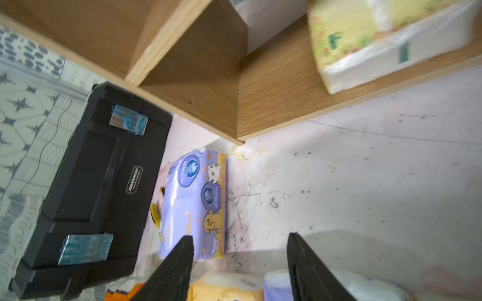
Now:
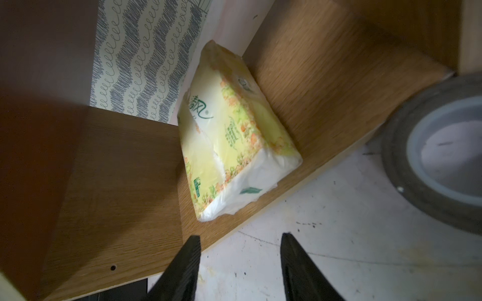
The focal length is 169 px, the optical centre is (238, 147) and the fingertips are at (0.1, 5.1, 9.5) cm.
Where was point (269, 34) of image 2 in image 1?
out of view
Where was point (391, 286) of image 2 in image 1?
out of view
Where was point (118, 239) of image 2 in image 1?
[196, 83]
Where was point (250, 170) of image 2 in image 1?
[442, 18]
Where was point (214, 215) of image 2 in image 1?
[346, 69]
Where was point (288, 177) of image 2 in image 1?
[440, 58]
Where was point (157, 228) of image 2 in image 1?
[221, 97]
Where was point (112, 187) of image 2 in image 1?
[195, 37]
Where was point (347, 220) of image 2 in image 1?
[473, 113]
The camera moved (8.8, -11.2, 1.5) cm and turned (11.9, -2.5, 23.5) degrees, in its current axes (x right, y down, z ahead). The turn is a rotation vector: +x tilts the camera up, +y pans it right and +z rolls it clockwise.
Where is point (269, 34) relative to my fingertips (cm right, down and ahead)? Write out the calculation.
In image 1: out of view, so can't triangulate
Depth ≈ 16.3 cm
Right of the camera ≈ 3.0 cm
Down from the camera ≈ -10.2 cm
Offset = (right, down, depth) - fingertips = (3.0, -10.2, 16.3) - (0.1, 5.1, 9.5) = (2.9, -15.3, 6.8) cm
Would the fingertips close on that exact spot? no
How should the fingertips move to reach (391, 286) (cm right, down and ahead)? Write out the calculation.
In image 1: out of view, so can't triangulate
Depth ≈ 9.2 cm
Right of the camera ≈ 8.4 cm
Down from the camera ≈ 7.1 cm
Offset = (right, down, depth) - fingertips = (8.4, 7.1, 9.2) - (0.1, 5.1, 9.5) = (8.3, 2.0, -0.3) cm
Would the fingertips close on that exact spot? no
